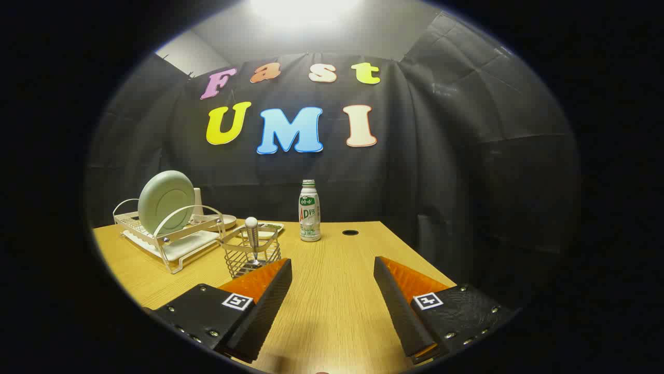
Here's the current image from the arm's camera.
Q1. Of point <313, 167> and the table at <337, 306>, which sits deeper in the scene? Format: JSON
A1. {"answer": "point <313, 167>"}

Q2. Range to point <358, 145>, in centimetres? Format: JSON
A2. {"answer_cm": 86.7}

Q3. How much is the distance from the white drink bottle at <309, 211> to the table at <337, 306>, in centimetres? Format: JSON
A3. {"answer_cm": 31.8}

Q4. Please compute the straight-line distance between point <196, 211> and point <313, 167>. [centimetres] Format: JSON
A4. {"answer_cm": 64.1}

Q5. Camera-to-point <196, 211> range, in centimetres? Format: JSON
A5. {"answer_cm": 57.2}

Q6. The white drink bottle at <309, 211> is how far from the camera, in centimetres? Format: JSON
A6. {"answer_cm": 47.4}

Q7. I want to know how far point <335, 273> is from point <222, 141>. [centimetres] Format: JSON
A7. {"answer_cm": 97.0}

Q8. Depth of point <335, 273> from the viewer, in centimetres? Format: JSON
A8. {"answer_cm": 30.0}

